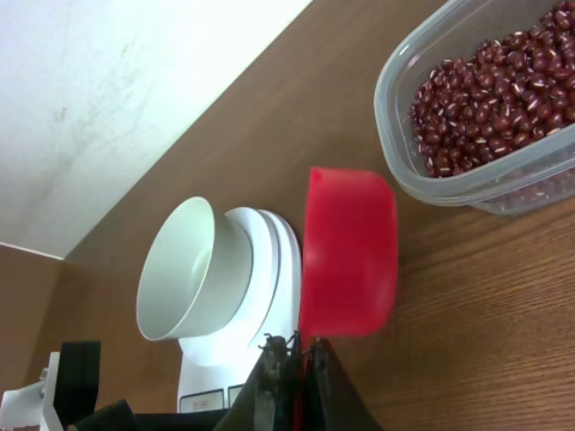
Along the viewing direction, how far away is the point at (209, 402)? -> It's roughly 324 millimeters from the lens.
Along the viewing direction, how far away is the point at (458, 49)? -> It's roughly 218 millimeters from the lens.
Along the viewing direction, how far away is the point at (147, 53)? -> It's roughly 576 millimeters from the lens.
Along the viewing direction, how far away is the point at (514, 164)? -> It's roughly 148 millimeters from the lens.
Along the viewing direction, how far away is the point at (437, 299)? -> It's roughly 229 millimeters from the lens.
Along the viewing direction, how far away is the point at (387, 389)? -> It's roughly 233 millimeters from the lens.
